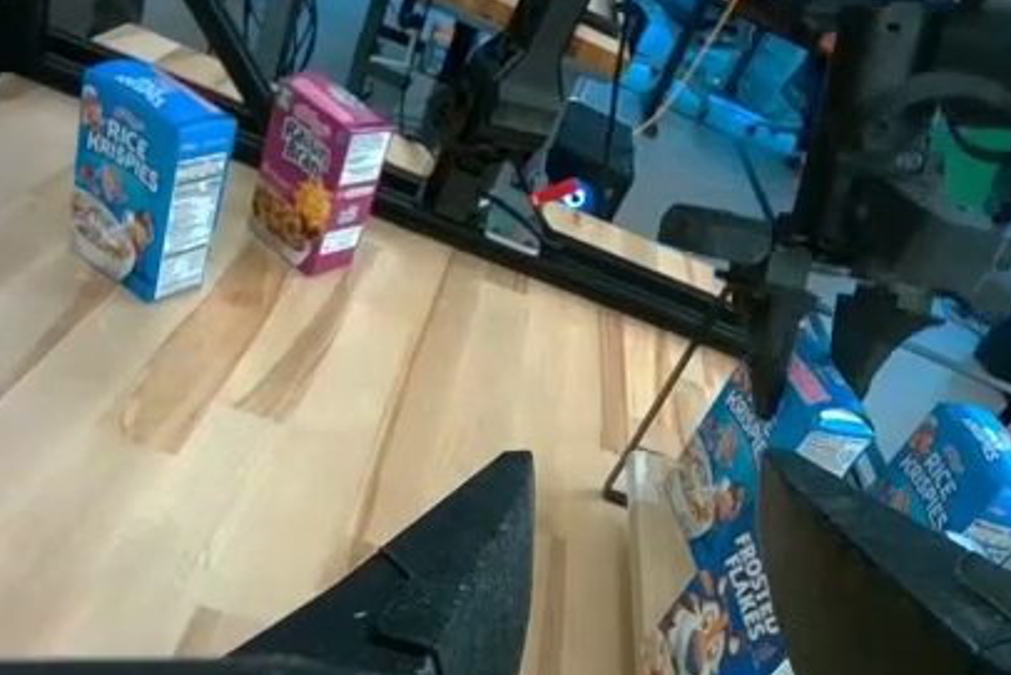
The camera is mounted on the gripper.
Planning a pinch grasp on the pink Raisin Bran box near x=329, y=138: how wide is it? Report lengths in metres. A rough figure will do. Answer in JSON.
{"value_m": 0.08}
